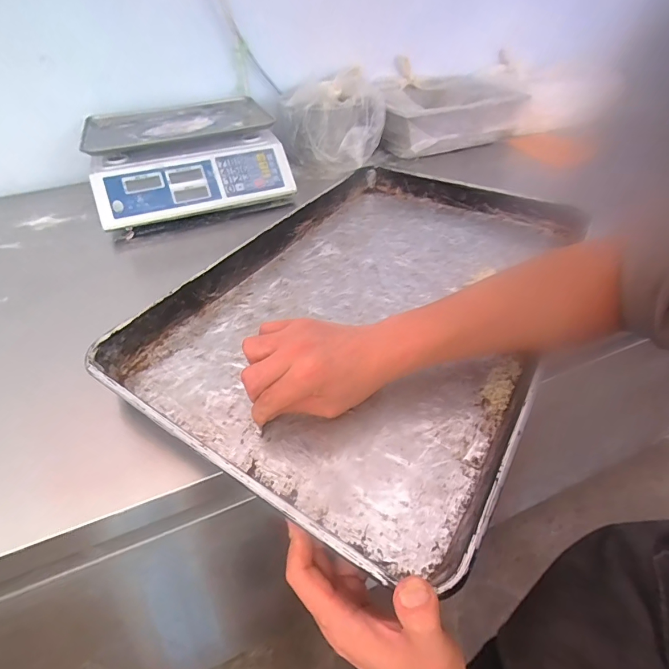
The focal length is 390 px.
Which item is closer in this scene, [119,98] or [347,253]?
[347,253]

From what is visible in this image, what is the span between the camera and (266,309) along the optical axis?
0.52m

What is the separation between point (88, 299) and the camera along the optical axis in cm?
58.4

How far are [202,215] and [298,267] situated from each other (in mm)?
241

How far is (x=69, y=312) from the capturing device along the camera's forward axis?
0.56m

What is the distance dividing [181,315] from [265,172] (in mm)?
365

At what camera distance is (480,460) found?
13.87 inches

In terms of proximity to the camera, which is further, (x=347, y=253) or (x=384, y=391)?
(x=347, y=253)

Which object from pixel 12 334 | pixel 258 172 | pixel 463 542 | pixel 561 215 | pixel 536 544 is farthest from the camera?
pixel 536 544

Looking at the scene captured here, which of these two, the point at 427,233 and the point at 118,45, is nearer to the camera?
the point at 427,233

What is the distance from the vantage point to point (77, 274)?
0.60 m

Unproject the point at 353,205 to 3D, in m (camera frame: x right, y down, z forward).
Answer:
(0.035, -0.238, 0.722)

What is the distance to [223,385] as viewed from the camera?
420mm

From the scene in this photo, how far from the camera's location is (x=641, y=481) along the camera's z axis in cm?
117.0

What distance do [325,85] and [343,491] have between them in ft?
2.57

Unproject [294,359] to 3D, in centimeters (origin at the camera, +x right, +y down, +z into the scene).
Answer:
(-3.4, 2.1, 33.3)

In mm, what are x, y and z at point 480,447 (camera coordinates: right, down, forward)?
(135, 104, 361)

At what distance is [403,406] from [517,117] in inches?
35.98

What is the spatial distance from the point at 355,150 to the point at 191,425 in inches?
27.47

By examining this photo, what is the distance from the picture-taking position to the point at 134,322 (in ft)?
1.44

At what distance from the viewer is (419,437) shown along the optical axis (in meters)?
0.37

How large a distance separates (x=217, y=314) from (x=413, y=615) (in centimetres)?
39.1

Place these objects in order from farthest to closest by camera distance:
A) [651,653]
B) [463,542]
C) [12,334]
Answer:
[12,334] → [651,653] → [463,542]
